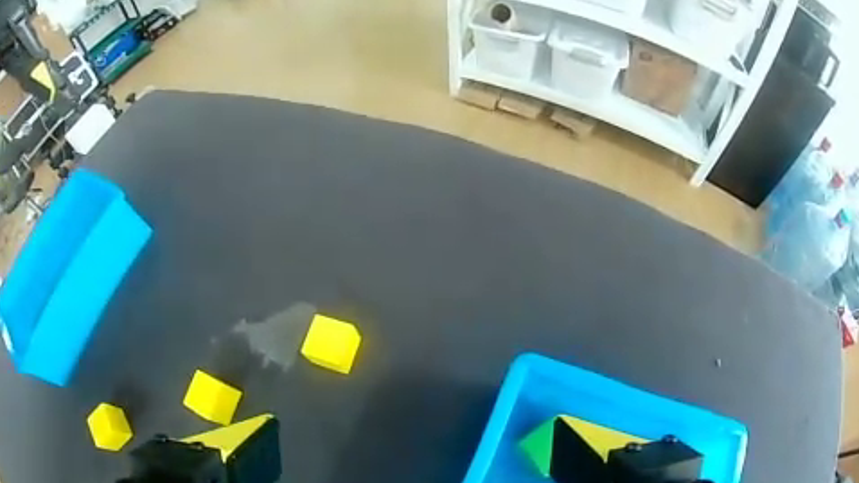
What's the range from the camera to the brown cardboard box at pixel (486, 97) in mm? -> 1408
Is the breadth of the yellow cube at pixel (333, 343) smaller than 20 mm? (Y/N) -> N
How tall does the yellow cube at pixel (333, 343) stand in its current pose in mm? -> 29
